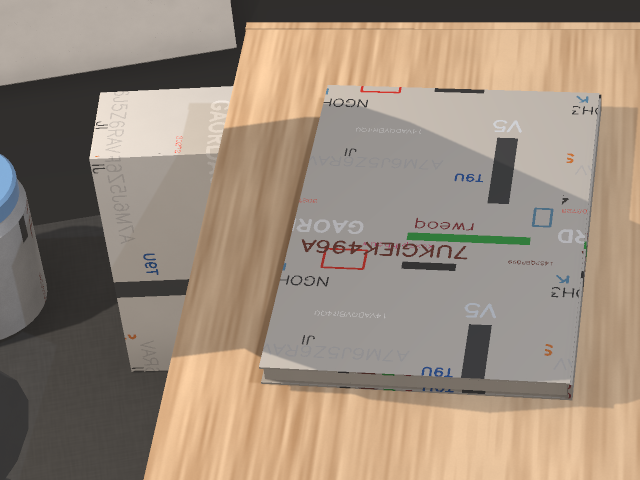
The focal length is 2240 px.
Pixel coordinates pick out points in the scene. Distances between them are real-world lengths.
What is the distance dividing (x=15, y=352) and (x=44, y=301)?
4.1 cm

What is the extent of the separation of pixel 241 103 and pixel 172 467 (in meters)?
0.253

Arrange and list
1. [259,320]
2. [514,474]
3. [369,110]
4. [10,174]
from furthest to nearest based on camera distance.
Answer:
[10,174] → [369,110] → [259,320] → [514,474]

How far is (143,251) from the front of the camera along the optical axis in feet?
4.277

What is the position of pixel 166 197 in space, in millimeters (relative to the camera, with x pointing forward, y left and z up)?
(1275, 87, 24)

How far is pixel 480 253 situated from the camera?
1.043m

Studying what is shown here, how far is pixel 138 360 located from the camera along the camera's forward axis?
1.364 metres

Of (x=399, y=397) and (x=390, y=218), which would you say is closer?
(x=399, y=397)

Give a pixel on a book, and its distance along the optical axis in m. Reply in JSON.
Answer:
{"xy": [439, 244], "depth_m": 1.050}

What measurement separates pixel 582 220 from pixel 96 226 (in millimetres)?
501

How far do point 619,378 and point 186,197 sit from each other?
0.363 m

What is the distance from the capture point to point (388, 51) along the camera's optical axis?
1182 millimetres

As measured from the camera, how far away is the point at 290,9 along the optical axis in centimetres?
276.0

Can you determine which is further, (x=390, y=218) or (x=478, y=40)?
(x=478, y=40)

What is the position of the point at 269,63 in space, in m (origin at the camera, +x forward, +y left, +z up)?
(1.183, 0.027, 0.093)

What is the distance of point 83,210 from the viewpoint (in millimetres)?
2509

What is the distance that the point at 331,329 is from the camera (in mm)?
1014

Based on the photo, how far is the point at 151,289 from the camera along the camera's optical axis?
132.4 centimetres
